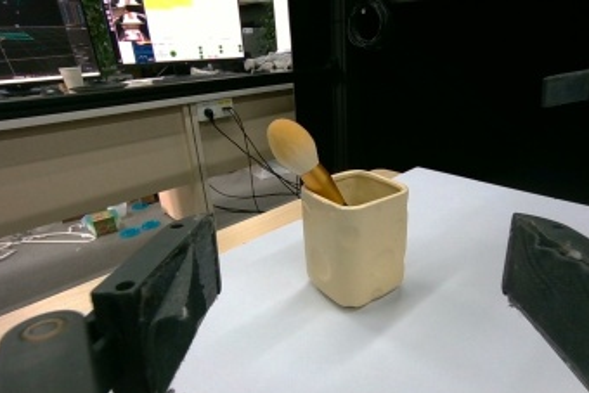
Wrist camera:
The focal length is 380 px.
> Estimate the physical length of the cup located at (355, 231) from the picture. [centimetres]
About 14.0 centimetres, I think.
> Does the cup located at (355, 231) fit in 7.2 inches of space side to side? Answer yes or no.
Yes.
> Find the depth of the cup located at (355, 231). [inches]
Close to 12.7 inches.
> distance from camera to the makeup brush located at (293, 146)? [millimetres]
324 millimetres.
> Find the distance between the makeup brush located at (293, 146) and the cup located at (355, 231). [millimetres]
Straight line: 90 millimetres.
